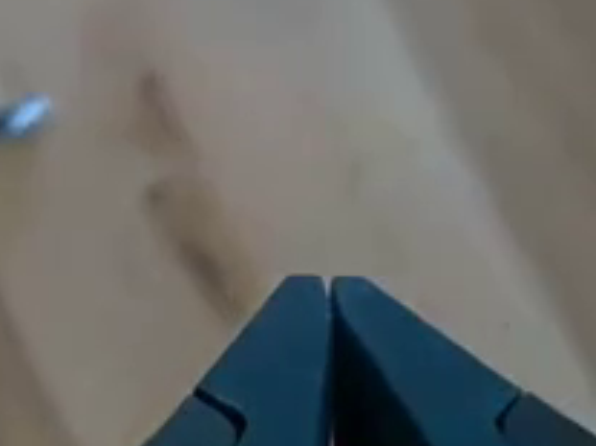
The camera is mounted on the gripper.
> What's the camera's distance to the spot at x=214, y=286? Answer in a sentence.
It's about 17.2 centimeters away.
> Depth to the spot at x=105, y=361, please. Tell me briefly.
About 17.5 centimeters.
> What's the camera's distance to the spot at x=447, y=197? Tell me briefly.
Maybe 16.4 centimeters.
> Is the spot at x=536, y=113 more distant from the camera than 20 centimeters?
No.
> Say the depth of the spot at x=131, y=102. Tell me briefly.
17.5 centimeters from the camera.
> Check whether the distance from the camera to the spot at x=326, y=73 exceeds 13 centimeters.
Yes.
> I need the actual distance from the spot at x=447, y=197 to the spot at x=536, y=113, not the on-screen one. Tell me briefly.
approx 2.1 centimeters
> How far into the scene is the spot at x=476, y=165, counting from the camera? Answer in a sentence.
The depth is 16.3 centimeters.
